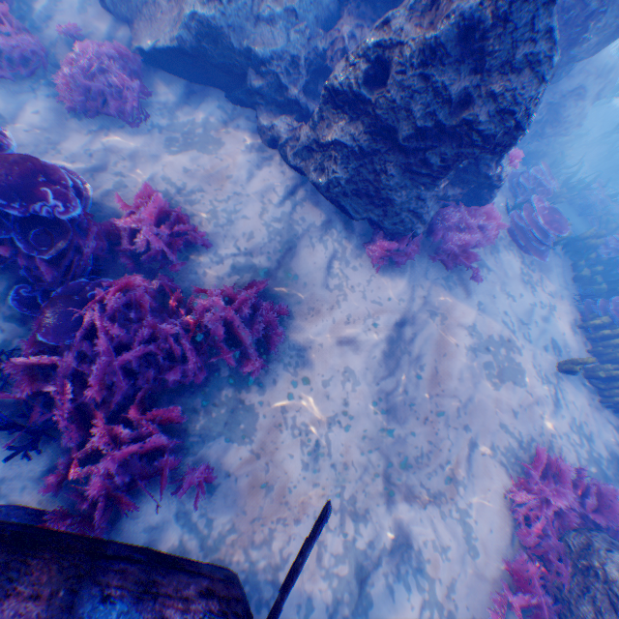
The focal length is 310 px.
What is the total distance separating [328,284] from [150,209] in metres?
3.12

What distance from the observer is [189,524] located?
3590 millimetres

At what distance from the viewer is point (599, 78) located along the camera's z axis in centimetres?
852

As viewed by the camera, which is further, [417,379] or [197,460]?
[417,379]

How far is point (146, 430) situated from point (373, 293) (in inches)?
168

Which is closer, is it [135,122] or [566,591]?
[566,591]

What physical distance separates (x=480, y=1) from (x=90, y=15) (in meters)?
7.26

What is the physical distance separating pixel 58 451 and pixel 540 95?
713 cm

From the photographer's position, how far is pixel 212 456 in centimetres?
398

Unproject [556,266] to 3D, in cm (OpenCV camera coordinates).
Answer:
(703, -122, 880)

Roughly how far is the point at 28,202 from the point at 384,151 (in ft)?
15.5

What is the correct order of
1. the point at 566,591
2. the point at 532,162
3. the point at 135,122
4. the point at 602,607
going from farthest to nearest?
the point at 532,162 > the point at 135,122 > the point at 566,591 > the point at 602,607

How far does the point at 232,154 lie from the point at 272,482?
580 centimetres

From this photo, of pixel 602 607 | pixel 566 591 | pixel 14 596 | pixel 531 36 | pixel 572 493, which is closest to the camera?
pixel 14 596

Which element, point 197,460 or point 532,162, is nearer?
point 197,460

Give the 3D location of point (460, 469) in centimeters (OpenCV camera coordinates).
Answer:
(248, 263, 508)

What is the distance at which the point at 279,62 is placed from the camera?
18.5 feet

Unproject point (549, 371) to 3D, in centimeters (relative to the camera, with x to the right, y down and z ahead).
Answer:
(517, 134, 666)

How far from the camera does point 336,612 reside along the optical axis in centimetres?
376

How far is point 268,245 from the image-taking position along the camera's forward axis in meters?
5.61

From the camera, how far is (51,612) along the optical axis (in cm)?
190

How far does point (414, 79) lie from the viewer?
158 inches

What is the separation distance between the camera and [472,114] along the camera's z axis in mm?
4016
